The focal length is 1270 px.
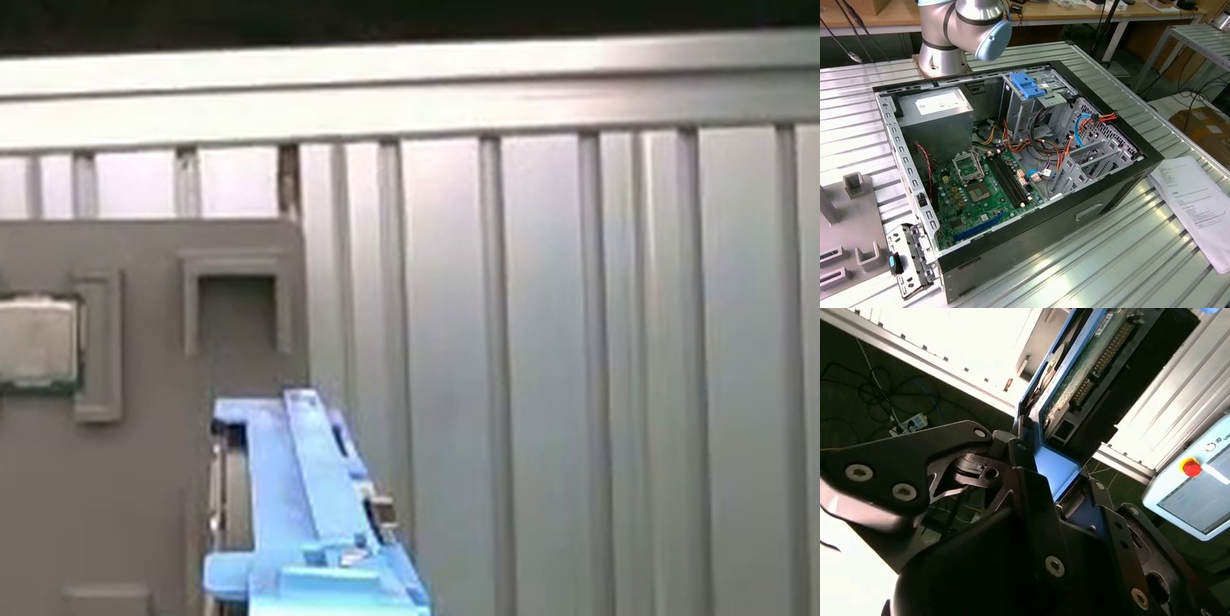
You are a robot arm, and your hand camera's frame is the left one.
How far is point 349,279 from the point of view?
49.7cm

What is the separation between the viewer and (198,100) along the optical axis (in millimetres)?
480

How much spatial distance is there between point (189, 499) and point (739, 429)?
0.22 meters

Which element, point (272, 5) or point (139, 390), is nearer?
point (139, 390)

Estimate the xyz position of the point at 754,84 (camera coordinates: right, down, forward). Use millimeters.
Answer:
(135, -90, 516)

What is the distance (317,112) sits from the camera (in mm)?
489

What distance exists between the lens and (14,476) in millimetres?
473

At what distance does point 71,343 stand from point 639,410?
22.5 centimetres

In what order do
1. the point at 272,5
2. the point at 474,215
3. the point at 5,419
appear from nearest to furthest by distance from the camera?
the point at 5,419 → the point at 474,215 → the point at 272,5

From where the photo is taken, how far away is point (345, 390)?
50.0cm

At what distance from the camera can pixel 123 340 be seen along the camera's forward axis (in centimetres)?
47.4

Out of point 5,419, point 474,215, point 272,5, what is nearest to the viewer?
point 5,419

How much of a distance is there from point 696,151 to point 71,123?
0.25 meters

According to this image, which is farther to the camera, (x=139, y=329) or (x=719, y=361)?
(x=719, y=361)

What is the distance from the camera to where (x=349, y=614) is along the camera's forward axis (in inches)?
5.31

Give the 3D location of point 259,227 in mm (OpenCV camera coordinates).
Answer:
(-58, -31, 483)

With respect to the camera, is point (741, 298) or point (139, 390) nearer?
point (139, 390)

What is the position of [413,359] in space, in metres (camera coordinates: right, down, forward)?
(0.000, 0.019, 0.505)

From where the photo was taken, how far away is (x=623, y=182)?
0.51 m

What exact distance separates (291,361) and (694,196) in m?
0.17

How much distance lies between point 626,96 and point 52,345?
0.24 meters

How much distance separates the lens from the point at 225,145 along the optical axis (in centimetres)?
48.4

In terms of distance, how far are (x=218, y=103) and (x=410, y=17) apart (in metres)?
0.86
